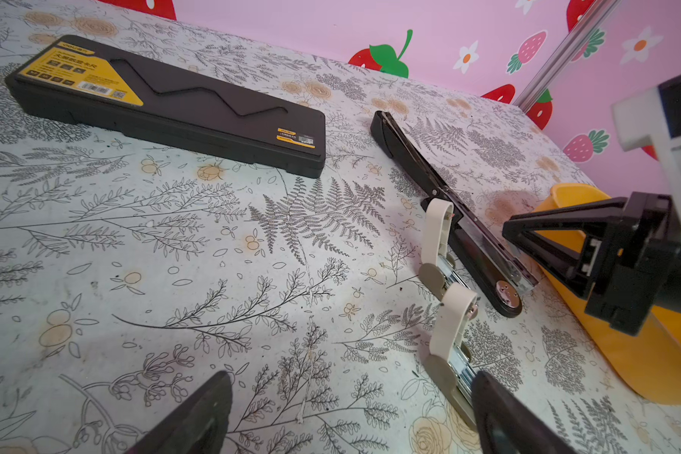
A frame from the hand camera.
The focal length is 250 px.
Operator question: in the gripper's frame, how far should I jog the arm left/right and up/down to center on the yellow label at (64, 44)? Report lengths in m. Move the gripper 0.253 m left and 0.131 m up.
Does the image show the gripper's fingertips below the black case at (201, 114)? Yes.
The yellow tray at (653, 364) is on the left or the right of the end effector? Easy: right.
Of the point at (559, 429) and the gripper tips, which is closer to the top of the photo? The gripper tips are nearer the top of the photo than the point at (559, 429).
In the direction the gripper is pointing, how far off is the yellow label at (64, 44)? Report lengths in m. Something like 0.216 m.
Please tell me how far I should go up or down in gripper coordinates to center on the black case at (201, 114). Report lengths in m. The TCP, moving up or down in the gripper's frame to center on the black case at (201, 114), needs to go 0.078 m up.
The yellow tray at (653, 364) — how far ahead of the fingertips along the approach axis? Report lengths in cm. I'd say 9.9 cm.
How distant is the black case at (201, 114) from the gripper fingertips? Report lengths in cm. Estimated at 25.6 cm.
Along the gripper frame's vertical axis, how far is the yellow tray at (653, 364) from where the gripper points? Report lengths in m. In the gripper frame, the vertical correction needed to align with the yellow tray at (653, 364) is 0.118 m down.
